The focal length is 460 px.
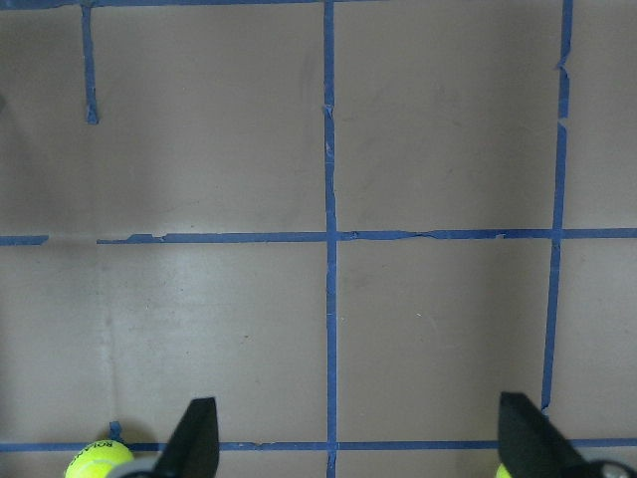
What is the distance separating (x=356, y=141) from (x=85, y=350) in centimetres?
37.3

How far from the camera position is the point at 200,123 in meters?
0.472

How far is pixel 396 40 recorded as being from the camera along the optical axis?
0.459 metres

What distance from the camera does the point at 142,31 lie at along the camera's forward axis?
0.460 m

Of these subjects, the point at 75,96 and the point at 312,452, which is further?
the point at 312,452

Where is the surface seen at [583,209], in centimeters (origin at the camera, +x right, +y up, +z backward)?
(27.2, 2.7, -48.2)

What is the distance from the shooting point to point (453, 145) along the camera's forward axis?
1.553ft

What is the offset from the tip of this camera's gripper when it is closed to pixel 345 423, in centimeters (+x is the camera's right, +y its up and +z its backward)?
(1.3, -15.1, -35.7)

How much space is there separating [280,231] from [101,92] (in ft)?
0.757

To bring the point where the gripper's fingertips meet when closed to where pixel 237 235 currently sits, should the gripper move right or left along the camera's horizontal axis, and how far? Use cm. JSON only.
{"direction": "left", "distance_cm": 10.3}

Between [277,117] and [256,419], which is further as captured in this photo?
[256,419]

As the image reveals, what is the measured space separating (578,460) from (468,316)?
1.312 feet

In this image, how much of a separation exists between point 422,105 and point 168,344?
372 millimetres

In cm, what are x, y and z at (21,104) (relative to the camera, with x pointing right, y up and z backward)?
(-31.2, 13.6, -47.0)

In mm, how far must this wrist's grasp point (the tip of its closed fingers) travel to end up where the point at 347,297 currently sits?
337

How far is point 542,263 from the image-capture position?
490 mm

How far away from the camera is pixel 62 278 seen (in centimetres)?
49.5

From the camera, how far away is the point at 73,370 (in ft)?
1.674

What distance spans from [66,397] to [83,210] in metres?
0.214

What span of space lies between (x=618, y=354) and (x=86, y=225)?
23.36 inches

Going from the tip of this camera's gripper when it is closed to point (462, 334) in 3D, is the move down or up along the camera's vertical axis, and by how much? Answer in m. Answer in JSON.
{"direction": "down", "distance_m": 0.047}

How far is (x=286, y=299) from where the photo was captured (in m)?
0.497

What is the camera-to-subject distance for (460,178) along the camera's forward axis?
47.8 centimetres

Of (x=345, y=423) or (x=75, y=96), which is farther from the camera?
(x=345, y=423)

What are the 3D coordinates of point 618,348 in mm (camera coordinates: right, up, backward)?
(323, -123, -502)
